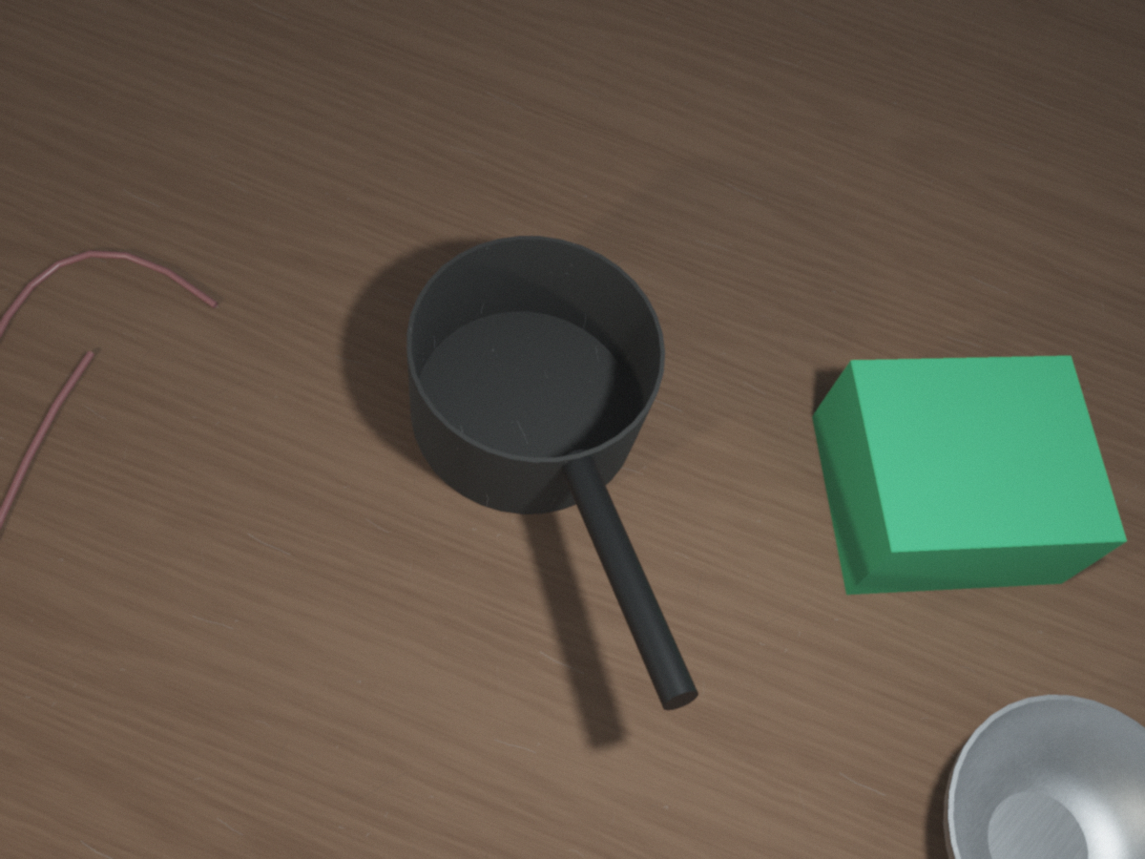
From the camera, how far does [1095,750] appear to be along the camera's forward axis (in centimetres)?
78.4

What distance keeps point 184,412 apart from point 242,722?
22.3 centimetres

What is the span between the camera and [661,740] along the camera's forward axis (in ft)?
2.561

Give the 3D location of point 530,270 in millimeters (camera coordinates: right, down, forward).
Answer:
(-30, -113, 855)

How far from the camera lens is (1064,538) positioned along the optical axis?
30.66 inches

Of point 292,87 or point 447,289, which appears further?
point 292,87

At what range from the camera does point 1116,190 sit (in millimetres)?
1032

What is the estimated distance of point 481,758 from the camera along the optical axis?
76.2cm

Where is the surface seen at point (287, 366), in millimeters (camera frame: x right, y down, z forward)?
(-205, -46, 864)

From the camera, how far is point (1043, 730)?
2.575ft

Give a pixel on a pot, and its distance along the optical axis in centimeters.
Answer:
(545, 390), 87.6 centimeters

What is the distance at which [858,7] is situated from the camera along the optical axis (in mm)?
1089

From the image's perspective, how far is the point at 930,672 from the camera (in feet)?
2.701

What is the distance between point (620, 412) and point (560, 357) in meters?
0.062

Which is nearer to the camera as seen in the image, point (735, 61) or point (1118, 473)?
point (1118, 473)

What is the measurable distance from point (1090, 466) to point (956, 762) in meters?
0.221

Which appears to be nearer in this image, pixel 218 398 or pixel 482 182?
pixel 218 398

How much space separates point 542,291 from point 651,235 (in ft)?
0.407
